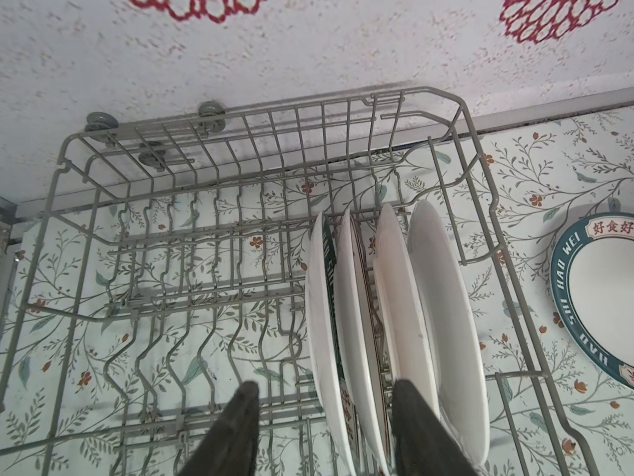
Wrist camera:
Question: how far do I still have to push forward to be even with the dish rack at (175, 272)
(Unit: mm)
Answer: Approximately 244 mm.

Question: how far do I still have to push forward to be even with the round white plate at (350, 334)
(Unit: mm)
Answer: Approximately 66 mm.

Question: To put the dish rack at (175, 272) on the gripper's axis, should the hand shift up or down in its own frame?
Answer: Go down.

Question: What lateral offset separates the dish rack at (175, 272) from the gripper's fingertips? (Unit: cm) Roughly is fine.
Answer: 18 cm to the left.

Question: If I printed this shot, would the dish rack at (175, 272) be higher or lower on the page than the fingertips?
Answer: In the shot, the dish rack at (175, 272) appears higher than the fingertips.

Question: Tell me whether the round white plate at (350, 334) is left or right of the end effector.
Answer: Hmm, right.

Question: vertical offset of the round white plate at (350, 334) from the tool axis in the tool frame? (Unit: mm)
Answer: Move the gripper 42 mm down.

